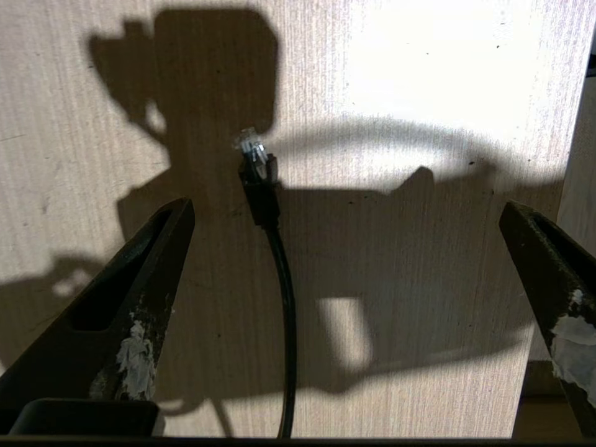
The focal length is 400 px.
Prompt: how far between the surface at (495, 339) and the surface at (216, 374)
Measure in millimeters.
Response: It's about 153mm.

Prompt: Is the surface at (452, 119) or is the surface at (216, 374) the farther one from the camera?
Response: the surface at (216, 374)

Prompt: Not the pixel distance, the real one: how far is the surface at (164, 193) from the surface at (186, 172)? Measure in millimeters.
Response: My estimate is 16mm.

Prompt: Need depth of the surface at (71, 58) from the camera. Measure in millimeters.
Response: Somewhere near 177mm.

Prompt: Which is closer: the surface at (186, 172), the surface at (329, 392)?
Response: The surface at (186, 172) is nearer.

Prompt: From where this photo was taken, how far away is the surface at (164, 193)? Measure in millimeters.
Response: Its depth is about 194mm.

